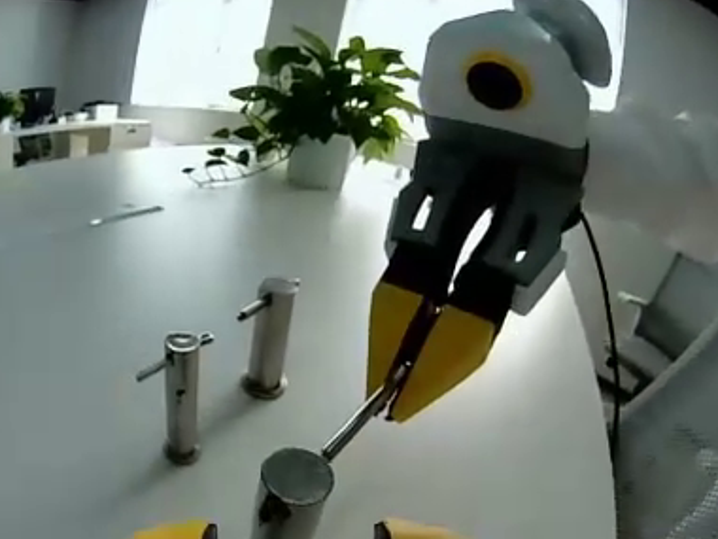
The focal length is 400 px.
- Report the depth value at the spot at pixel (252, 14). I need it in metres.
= 2.841
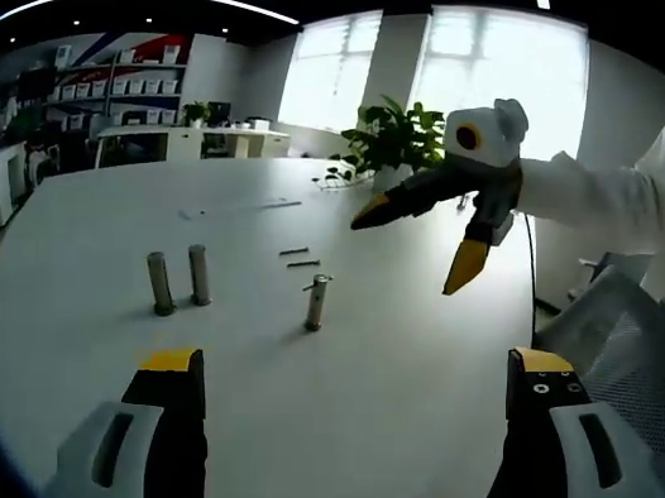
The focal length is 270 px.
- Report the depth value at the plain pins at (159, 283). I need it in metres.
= 0.226
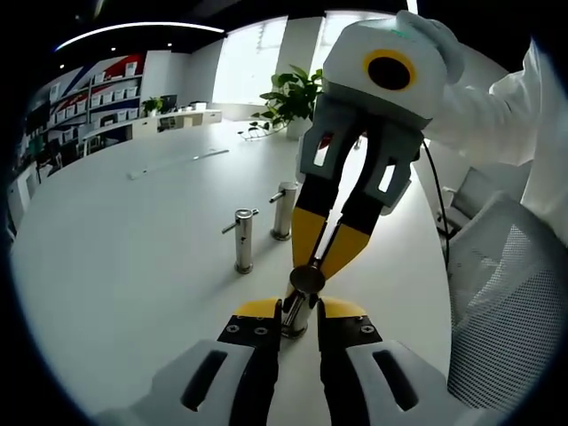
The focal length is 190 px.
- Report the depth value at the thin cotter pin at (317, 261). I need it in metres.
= 0.116
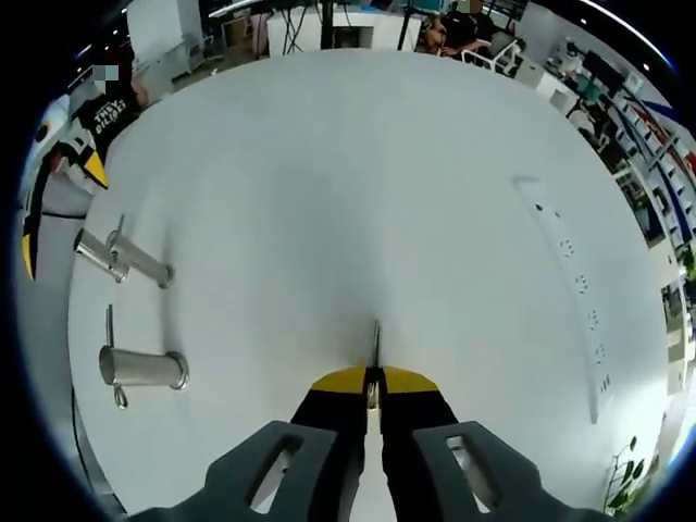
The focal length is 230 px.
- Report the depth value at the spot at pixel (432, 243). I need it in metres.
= 0.156
